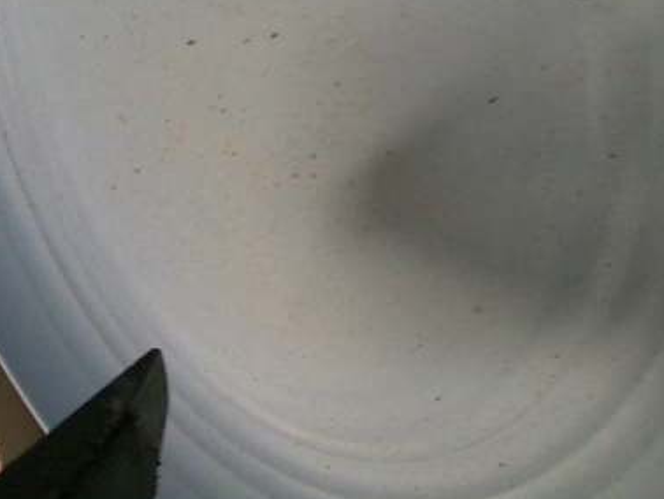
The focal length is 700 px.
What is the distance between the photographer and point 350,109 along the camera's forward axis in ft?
0.38

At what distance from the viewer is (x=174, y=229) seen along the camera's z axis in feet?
0.51

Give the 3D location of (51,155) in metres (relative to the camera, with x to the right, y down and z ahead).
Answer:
(-0.070, -0.024, 0.177)

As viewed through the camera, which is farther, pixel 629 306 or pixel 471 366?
pixel 471 366

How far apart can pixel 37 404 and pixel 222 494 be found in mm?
62

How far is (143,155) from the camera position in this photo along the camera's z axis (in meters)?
0.15

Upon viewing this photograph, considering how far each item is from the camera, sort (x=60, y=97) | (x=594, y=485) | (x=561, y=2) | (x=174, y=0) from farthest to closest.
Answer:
(x=60, y=97) → (x=174, y=0) → (x=594, y=485) → (x=561, y=2)

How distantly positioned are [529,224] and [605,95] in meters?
0.02

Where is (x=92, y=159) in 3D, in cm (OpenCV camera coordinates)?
(-5.7, -2.2, 16.7)

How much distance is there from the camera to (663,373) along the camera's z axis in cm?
9.7

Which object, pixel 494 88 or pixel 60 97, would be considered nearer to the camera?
pixel 494 88

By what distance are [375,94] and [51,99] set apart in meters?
0.10

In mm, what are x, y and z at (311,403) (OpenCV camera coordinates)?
(-4, 32, 150)

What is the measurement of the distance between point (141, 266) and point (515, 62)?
0.352 feet

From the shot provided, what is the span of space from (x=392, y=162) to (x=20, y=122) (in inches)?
4.43

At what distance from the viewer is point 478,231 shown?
11.0 centimetres

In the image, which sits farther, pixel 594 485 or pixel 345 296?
pixel 345 296

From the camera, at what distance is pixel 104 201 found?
0.17 meters

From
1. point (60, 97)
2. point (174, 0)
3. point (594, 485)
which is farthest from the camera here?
point (60, 97)

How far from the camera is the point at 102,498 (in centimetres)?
8.1

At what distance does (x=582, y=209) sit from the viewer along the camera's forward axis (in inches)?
3.85

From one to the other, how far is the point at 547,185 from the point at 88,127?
110 mm

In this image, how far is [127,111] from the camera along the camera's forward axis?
0.15 m
